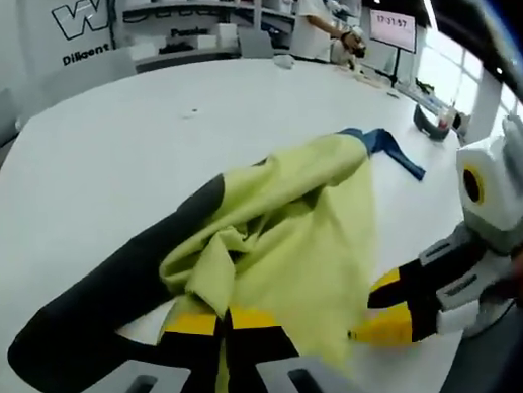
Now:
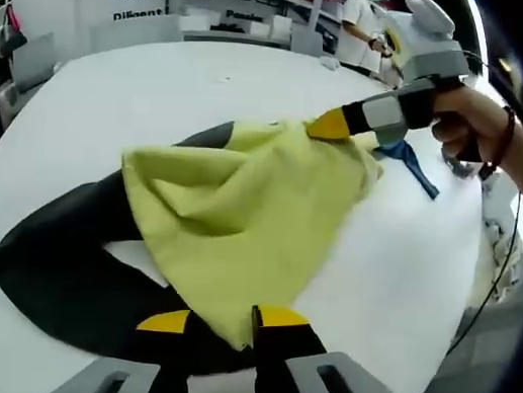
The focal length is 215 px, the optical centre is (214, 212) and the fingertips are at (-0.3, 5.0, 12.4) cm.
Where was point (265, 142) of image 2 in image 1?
[261, 187]
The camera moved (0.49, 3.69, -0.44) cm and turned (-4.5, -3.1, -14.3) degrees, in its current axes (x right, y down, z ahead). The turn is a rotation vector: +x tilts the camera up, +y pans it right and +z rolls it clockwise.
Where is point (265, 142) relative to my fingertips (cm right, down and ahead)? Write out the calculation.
Match in image 1: (261, 187)
Lens distortion: too large to triangulate
Depth ≈ 19.1 cm
Right of the camera ≈ 4.9 cm
Down from the camera ≈ -6.6 cm
Offset = (right, down, depth) - fingertips = (4.9, -6.6, 19.1) - (-0.3, 5.0, 12.4) = (5.2, -11.6, 6.7) cm
Between the fingers? no
